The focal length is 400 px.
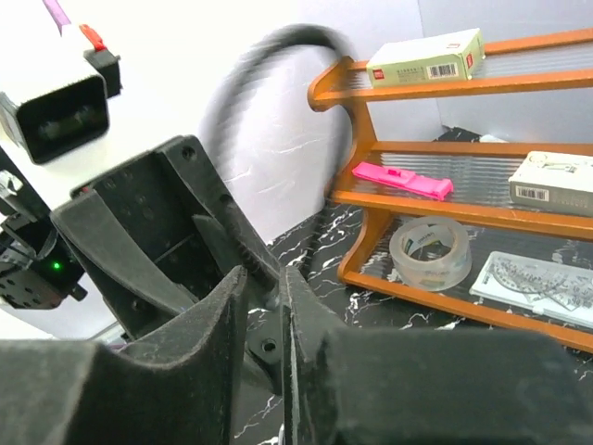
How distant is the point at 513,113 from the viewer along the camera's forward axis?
2.431 feet

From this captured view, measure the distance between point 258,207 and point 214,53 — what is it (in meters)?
0.307

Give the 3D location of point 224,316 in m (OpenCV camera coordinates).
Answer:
(-0.018, 0.024, 0.101)

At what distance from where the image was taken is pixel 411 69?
1.456ft

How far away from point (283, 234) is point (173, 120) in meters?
0.310

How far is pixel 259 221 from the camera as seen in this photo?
85.5 centimetres

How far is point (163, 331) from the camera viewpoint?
0.277ft

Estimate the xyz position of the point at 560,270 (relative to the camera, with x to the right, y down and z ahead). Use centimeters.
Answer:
(33.8, 6.1, 52.2)

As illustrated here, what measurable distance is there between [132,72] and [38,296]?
0.467 meters

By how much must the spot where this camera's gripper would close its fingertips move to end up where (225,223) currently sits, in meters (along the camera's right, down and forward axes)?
(-0.024, -0.018, 0.059)

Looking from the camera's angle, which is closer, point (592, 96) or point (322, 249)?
point (592, 96)

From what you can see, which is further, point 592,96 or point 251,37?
point 251,37

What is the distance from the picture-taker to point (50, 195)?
0.190 metres

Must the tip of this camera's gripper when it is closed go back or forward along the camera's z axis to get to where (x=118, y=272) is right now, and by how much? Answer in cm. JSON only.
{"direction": "forward", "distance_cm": 2.7}

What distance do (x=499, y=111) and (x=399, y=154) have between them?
0.966 feet

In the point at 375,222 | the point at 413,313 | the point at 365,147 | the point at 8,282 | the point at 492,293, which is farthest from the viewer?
the point at 375,222

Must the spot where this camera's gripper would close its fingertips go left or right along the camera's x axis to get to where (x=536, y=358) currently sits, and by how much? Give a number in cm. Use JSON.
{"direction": "right", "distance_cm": 3.2}

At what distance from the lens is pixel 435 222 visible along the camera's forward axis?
2.004 feet

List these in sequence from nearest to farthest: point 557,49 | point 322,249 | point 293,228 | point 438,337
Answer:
point 438,337
point 557,49
point 322,249
point 293,228

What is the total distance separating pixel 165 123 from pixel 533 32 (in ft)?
1.993

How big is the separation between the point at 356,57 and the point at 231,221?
2.231ft

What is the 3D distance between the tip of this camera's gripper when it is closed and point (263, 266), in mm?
49

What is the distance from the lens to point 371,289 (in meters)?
0.640

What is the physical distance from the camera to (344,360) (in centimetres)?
3.8

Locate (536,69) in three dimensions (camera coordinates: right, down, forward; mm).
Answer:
(237, -152, 403)

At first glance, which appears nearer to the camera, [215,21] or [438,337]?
[438,337]

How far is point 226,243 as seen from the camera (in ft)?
0.675
